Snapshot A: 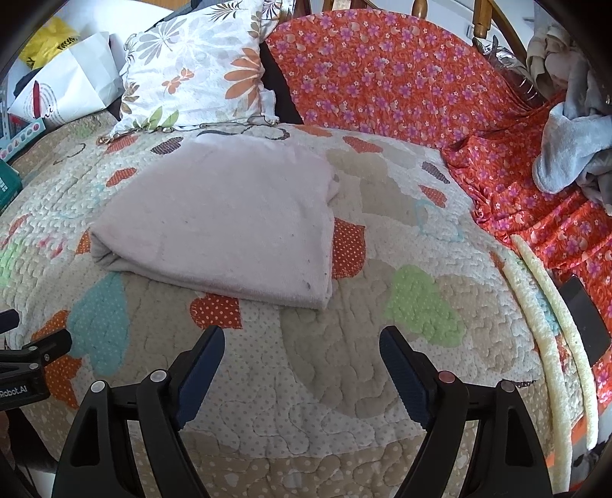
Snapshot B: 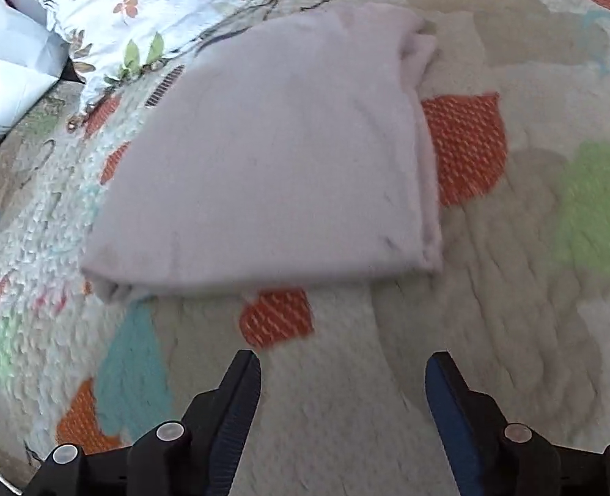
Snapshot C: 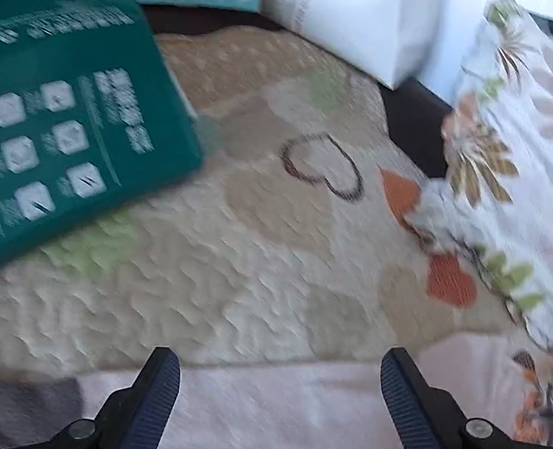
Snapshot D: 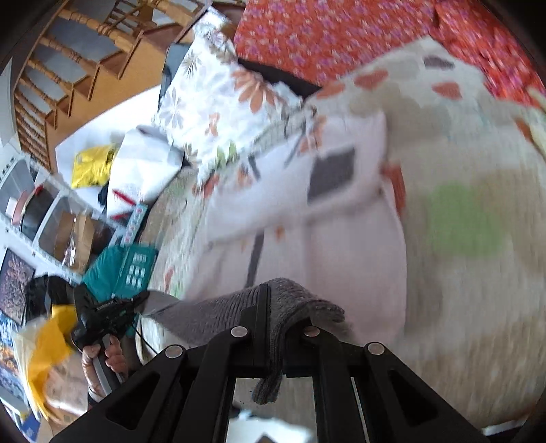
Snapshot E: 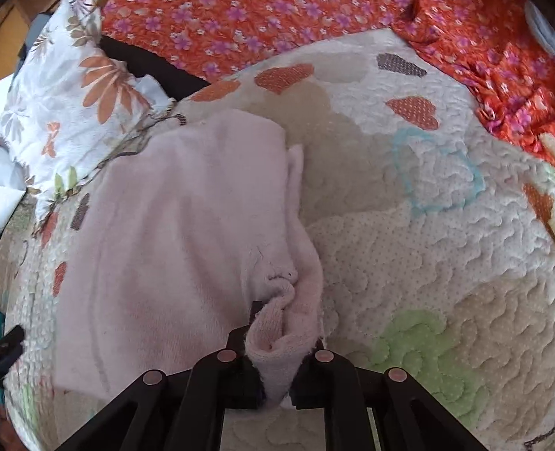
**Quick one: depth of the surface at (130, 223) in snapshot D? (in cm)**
~78.7 cm

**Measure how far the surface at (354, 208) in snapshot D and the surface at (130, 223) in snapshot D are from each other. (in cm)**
~91.0 cm

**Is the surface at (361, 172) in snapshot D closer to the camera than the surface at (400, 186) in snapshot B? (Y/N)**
N

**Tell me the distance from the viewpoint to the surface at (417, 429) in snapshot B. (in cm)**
~12.3 cm

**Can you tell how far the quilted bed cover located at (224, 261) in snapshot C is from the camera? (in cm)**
~28.1 cm

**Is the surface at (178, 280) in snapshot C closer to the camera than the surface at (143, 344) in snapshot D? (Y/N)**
Y

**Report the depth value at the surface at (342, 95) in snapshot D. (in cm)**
~36.0 cm

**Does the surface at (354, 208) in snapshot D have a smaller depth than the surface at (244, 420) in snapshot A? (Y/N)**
N

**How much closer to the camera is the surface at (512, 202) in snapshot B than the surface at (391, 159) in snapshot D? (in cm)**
7.2 cm

